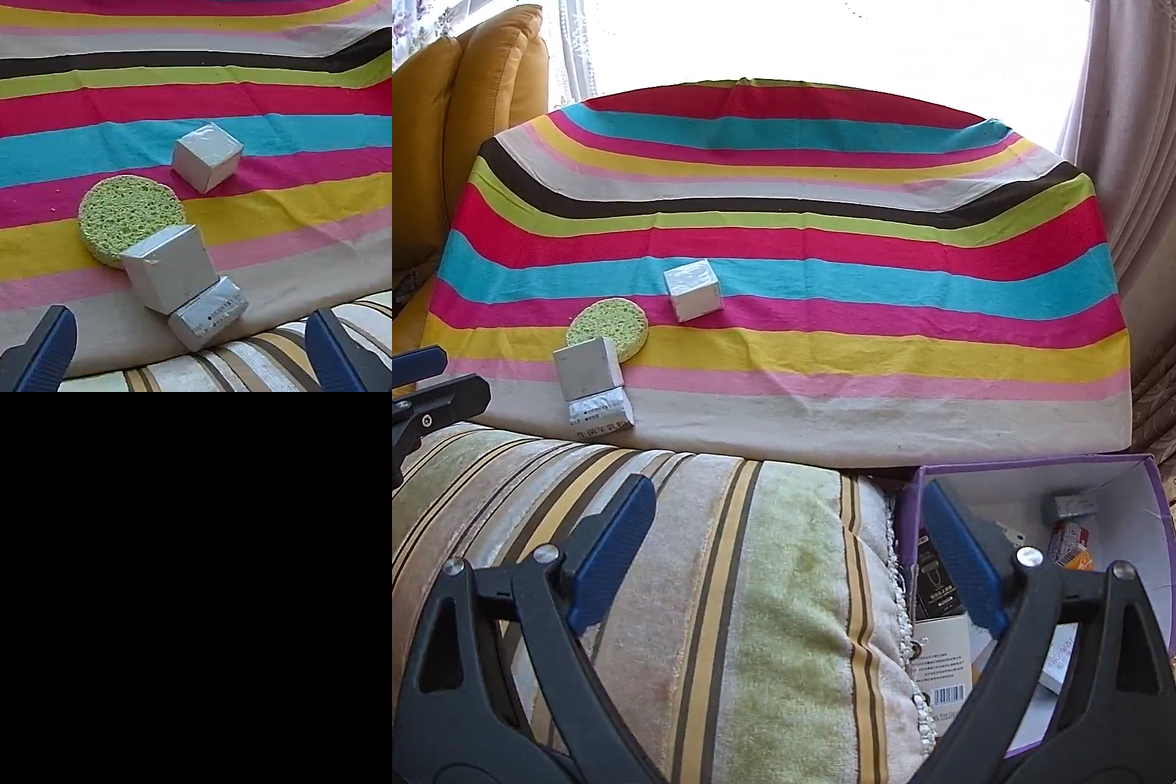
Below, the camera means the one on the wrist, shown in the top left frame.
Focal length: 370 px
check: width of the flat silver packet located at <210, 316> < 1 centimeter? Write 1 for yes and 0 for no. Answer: 0
